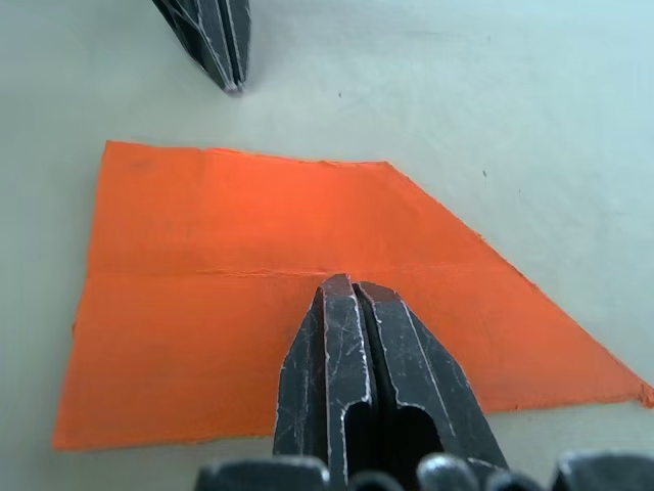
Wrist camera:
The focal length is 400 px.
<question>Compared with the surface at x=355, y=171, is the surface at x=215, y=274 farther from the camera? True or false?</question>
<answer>false</answer>
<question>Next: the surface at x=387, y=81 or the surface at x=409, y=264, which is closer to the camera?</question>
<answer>Of the surface at x=387, y=81 and the surface at x=409, y=264, the shallower in depth is the surface at x=409, y=264.</answer>
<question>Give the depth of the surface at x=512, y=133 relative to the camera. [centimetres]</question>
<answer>Measured from the camera, the surface at x=512, y=133 is 14.6 centimetres away.</answer>
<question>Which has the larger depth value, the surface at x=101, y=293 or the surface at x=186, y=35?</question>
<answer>Between the surface at x=101, y=293 and the surface at x=186, y=35, the more distant from the lens is the surface at x=186, y=35.</answer>
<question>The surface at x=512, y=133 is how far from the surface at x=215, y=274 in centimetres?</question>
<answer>The distance of the surface at x=215, y=274 from the surface at x=512, y=133 is about 11.6 centimetres.</answer>
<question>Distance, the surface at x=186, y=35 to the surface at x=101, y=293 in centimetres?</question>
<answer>The surface at x=186, y=35 and the surface at x=101, y=293 are 8.0 centimetres apart.</answer>
